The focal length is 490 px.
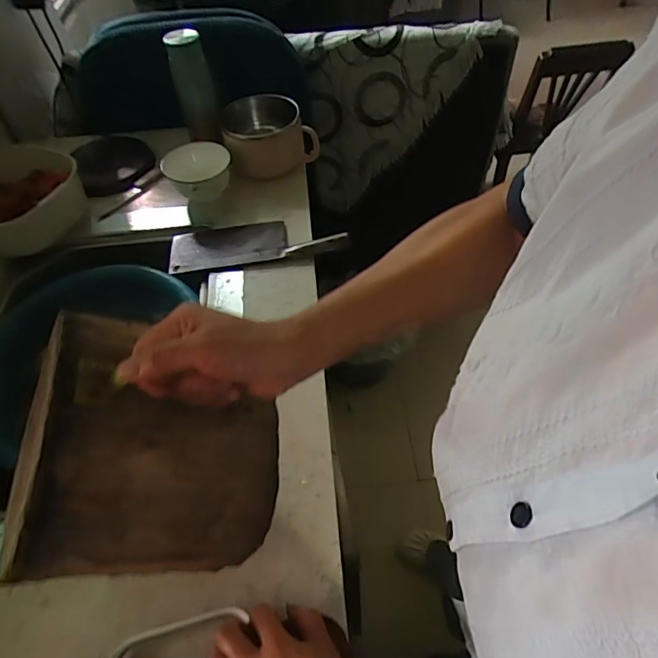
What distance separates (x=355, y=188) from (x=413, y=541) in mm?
873

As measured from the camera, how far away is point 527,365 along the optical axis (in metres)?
0.219

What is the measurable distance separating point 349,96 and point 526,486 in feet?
3.333

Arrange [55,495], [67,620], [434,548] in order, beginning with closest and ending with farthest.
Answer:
[55,495], [67,620], [434,548]

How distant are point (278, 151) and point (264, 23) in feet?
0.879

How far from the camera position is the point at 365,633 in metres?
1.073

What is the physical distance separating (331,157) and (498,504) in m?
1.062

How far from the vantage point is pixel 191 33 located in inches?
31.08

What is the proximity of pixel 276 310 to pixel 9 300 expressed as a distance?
0.421 meters

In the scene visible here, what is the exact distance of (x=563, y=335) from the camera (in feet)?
0.668

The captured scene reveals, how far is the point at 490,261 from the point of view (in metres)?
0.346

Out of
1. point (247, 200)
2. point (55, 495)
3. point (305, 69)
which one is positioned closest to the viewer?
point (55, 495)

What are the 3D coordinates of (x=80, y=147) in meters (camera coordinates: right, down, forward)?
(-0.487, -0.356, 0.950)

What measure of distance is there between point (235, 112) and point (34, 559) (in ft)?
2.605

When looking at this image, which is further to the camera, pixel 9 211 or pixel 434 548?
pixel 434 548

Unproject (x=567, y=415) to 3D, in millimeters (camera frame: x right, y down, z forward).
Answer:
(97, 35, 197)

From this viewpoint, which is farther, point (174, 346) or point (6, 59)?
point (6, 59)

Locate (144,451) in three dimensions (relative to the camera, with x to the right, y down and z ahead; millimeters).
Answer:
(-120, 80, 315)

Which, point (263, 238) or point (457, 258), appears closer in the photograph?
point (457, 258)

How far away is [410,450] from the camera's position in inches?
51.38

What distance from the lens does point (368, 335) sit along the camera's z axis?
0.354 m

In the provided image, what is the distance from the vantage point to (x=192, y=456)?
33.0 cm

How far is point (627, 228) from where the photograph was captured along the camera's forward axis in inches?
7.89
